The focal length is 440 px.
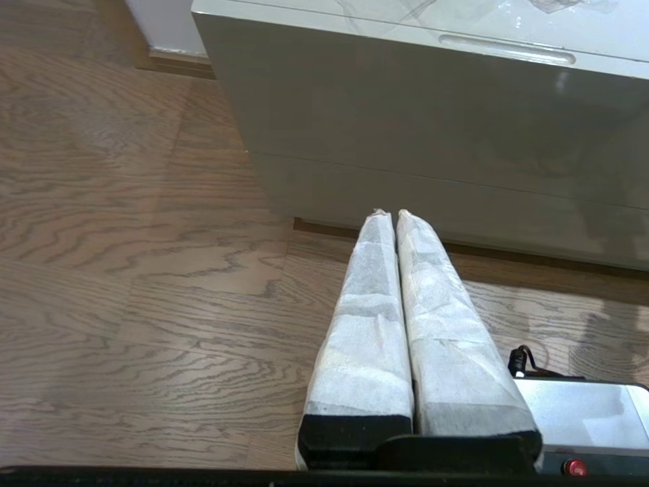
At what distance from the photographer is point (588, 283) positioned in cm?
90.1

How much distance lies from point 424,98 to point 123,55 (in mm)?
939

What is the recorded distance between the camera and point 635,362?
0.848 metres

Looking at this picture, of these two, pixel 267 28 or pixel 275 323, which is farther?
pixel 275 323

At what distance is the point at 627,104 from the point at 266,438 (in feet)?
2.526

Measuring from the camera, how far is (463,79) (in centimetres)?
40.8

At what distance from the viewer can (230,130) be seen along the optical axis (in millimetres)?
1033

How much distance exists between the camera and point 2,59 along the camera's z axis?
111.5 cm

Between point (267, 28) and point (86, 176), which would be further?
point (86, 176)

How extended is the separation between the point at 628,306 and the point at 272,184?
77.5cm

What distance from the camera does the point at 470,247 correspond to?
0.931 meters

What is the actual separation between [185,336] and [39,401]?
29.5cm

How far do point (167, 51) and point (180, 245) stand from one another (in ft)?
1.529

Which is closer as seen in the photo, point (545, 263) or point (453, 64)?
point (453, 64)

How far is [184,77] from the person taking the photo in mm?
1088

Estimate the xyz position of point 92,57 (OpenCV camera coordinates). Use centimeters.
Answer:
(-55.9, -44.9, 110.9)

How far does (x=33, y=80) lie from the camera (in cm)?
109.5

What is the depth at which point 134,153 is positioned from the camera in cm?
102.6

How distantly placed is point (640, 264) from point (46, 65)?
1.387m

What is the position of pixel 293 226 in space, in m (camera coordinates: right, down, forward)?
(-0.065, -0.035, 0.956)

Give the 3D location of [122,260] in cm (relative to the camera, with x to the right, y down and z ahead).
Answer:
(-42.1, 3.7, 94.9)
